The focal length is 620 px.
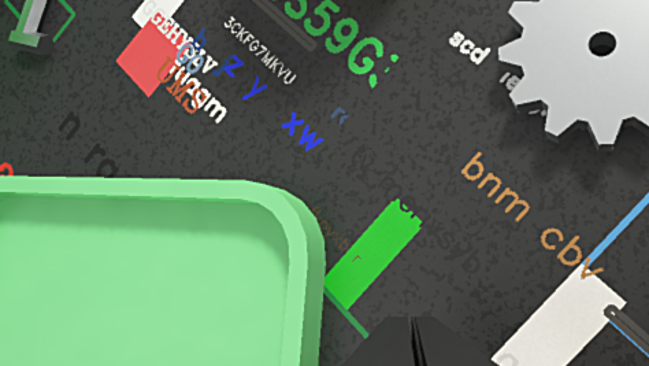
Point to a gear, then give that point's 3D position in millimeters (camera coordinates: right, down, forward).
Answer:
(619, 23), at (74, -40, 149)

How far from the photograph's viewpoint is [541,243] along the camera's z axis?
0.158m

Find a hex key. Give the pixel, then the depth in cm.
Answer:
[37, 10], 23.9 cm

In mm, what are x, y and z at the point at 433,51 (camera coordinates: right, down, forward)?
(32, -38, 178)

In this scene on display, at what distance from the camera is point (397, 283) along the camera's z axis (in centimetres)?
17.2

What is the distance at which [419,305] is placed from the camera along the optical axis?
0.553ft

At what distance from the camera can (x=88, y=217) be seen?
216 millimetres

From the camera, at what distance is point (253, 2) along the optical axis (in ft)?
0.676

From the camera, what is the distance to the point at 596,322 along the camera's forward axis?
150 mm

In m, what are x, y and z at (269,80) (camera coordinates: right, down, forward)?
(-0.018, -0.033, 0.199)

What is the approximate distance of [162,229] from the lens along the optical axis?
0.666ft

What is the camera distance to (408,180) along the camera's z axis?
0.175 metres

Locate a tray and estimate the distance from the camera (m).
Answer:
(125,300), 0.204 m
